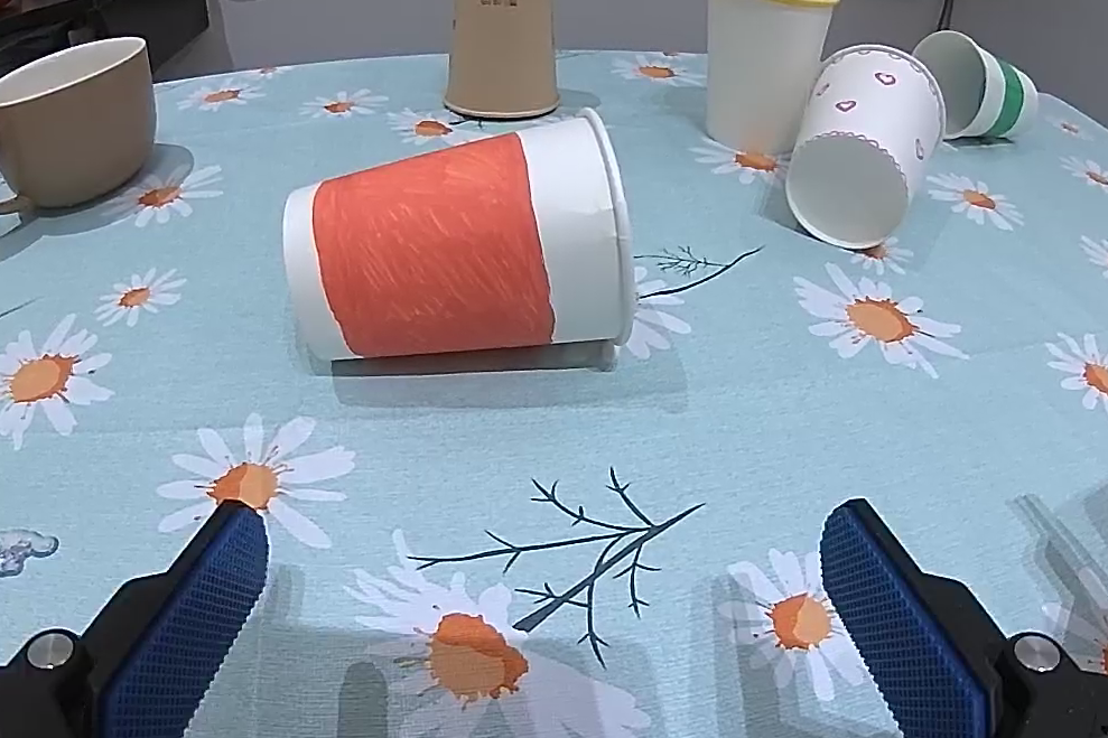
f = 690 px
the orange-banded paper cup at 483,243 how wide
(A) 33 mm
(B) 94 mm
(C) 158 mm
(D) 56 mm
Answer: D
Which is the far one, the beige mug at 66,127 or the orange-banded paper cup at 483,243?
(A) the beige mug
(B) the orange-banded paper cup
Answer: A
How long is the orange-banded paper cup at 483,243 in reality?
(A) 92 mm
(B) 52 mm
(C) 160 mm
Answer: A
